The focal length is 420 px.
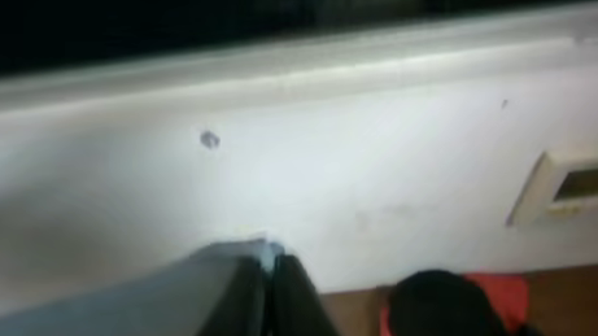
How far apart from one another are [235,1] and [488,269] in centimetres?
50.8

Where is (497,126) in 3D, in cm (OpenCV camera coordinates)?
(18.9, -4.0, 41.6)

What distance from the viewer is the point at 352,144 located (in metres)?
0.418

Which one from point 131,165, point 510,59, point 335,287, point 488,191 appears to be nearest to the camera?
point 510,59

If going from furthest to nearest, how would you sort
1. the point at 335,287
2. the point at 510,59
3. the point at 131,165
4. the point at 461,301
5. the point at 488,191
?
the point at 335,287 > the point at 461,301 > the point at 488,191 > the point at 131,165 > the point at 510,59

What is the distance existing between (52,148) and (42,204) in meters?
0.091

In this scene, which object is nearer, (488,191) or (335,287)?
(488,191)

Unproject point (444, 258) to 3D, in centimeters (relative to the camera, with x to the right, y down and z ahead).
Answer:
(20.0, 12.6, 59.8)

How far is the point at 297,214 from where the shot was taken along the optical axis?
494 mm

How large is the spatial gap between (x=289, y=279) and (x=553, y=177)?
0.450m

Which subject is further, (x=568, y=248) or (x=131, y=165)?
(x=568, y=248)

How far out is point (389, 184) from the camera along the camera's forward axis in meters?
0.471

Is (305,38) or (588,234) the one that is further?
(588,234)

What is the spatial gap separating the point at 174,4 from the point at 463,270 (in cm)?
52.4

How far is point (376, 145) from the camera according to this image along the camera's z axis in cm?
42.3

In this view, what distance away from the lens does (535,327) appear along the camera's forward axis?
1.885ft

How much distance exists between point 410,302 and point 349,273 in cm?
8.9

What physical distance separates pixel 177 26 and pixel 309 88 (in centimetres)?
15.4

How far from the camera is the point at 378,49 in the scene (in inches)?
14.32

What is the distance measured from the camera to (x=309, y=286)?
0.082m

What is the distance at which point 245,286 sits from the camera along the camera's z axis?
3.15 inches

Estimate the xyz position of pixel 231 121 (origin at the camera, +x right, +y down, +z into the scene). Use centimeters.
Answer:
(-6.2, -4.3, 38.2)

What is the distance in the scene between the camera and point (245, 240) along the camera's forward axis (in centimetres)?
52.0
